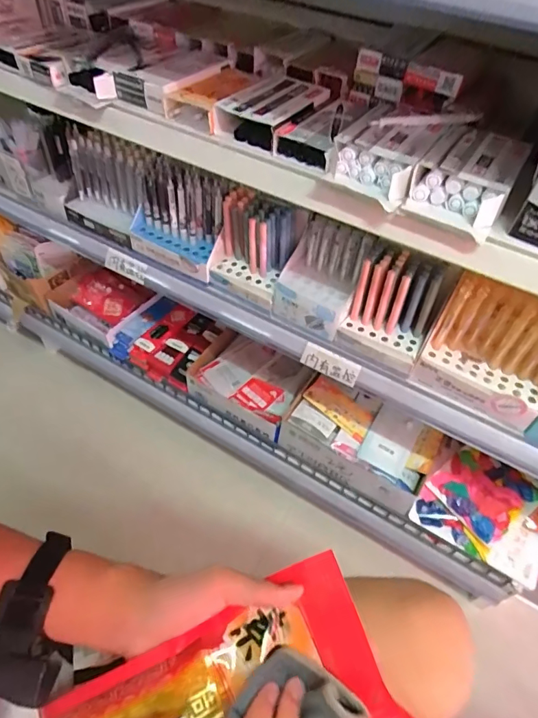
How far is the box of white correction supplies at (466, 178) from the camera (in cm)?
48.0
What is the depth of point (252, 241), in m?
0.633
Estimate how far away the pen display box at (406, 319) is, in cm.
62.7
